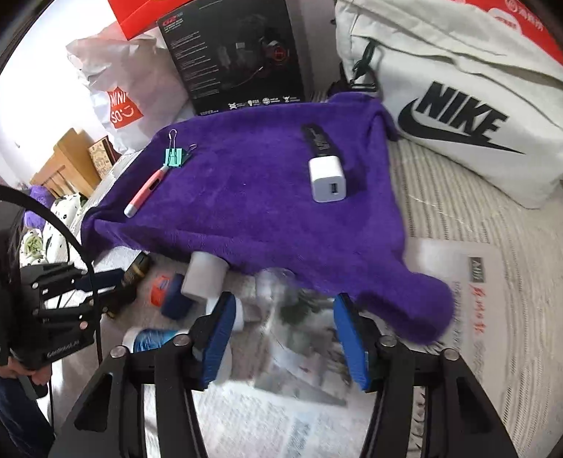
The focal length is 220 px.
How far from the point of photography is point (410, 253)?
0.469 ft

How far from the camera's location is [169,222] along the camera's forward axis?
0.216 meters

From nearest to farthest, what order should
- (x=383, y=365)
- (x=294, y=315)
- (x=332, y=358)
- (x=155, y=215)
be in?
(x=383, y=365) < (x=332, y=358) < (x=294, y=315) < (x=155, y=215)

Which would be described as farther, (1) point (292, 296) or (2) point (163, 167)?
(2) point (163, 167)

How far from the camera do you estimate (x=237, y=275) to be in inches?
6.56

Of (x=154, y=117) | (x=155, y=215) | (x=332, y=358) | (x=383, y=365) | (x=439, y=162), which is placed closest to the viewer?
(x=383, y=365)

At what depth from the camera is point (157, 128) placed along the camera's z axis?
347 mm

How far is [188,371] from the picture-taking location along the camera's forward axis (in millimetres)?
62

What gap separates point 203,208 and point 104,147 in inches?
27.73

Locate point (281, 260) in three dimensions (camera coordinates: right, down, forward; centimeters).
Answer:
(0.0, 1.8, 12.8)

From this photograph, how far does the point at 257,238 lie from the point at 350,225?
0.242ft

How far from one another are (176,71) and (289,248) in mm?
395

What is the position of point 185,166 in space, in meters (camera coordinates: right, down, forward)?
(-0.131, -0.087, 0.277)

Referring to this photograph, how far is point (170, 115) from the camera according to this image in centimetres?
34.5

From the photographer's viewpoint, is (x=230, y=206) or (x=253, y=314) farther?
(x=230, y=206)

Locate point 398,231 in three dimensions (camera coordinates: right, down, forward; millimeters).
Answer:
(69, 1, 120)

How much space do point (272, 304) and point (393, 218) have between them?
0.323ft

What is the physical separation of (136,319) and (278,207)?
167mm

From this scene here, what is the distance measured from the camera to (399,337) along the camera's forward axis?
115mm

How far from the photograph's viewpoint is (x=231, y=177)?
233 millimetres

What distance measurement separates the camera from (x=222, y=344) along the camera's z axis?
8.7cm

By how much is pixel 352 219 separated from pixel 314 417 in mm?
144

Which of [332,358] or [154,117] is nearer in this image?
[332,358]
